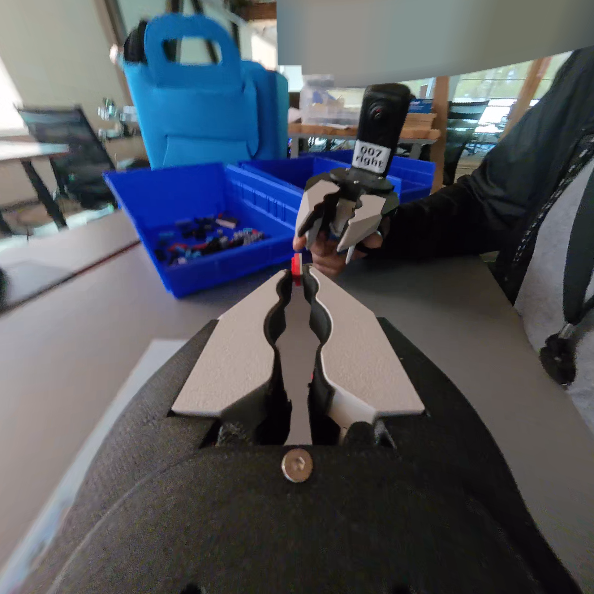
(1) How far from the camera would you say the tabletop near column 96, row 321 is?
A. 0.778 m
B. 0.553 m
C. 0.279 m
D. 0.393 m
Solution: C
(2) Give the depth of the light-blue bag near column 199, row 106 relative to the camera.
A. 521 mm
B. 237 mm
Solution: A
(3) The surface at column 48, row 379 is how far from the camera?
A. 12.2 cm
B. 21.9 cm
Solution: B
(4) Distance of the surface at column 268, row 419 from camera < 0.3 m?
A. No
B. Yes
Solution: B
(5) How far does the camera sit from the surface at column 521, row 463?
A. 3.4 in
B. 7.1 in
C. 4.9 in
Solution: B
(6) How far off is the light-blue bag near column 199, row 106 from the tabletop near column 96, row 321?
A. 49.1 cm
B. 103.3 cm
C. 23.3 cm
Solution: A
